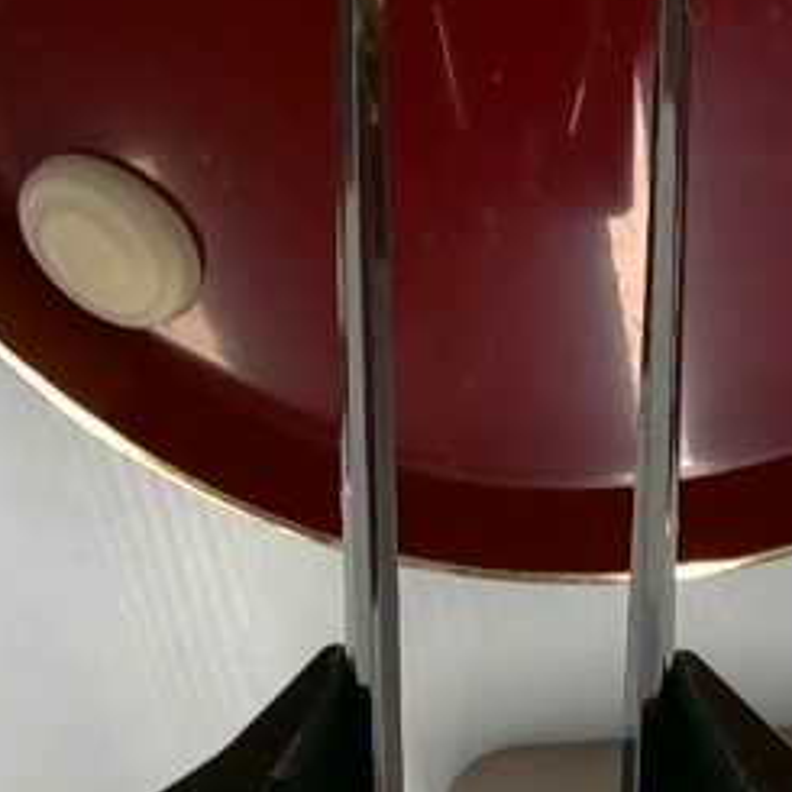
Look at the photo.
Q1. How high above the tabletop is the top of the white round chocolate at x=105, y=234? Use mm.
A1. 17mm

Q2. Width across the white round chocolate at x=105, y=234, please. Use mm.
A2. 27mm

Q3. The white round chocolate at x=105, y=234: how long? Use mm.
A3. 38mm

